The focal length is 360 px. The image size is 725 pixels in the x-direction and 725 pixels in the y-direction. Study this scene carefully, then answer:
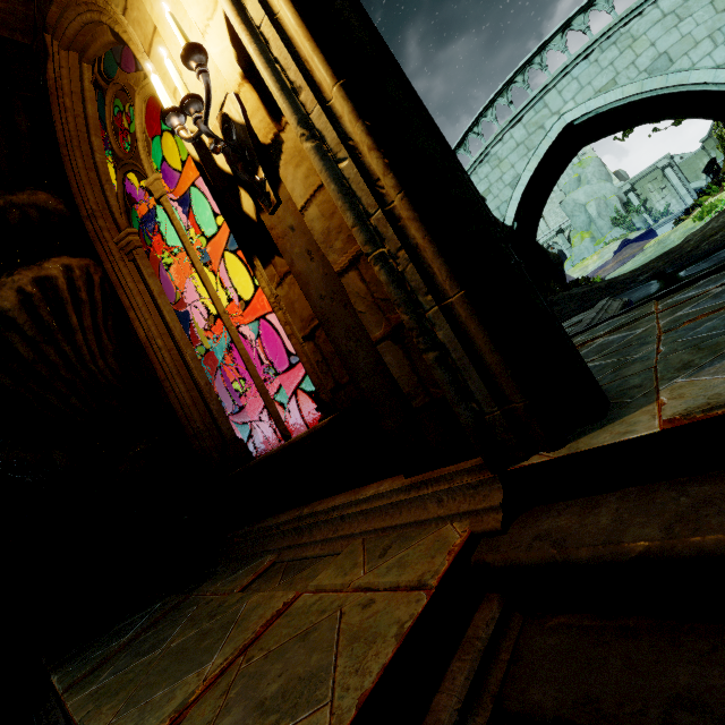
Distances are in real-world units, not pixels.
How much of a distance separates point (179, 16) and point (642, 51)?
48.4 ft

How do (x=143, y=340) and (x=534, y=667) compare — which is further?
(x=143, y=340)

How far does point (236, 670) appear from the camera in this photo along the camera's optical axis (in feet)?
4.41

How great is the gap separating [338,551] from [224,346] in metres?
3.26

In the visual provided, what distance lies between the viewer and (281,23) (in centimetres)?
165

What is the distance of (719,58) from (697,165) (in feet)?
125

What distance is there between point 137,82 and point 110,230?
1451mm

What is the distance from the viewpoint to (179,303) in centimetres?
398

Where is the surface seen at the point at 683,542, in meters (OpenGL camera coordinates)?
(0.77, -0.43, -0.87)

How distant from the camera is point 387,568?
143 centimetres

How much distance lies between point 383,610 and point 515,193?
15.5m

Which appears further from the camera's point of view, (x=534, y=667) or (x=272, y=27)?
(x=272, y=27)

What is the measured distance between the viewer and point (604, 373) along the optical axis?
2.07 metres

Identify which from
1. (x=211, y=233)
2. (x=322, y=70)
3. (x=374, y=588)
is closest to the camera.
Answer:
(x=374, y=588)

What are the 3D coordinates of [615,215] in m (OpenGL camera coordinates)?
(27.94, 16.19, -40.00)

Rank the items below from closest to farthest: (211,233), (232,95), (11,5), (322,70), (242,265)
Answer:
(322,70) < (232,95) < (11,5) < (242,265) < (211,233)

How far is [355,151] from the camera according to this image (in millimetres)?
1579

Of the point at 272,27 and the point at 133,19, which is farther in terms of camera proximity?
the point at 133,19

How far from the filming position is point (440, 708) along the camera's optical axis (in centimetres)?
94

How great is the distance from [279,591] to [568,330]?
5.04 metres

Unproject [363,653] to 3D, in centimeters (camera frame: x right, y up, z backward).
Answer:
(0, -85, -106)

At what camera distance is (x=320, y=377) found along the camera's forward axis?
2.19 m

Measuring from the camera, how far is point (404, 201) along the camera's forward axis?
1.47 m
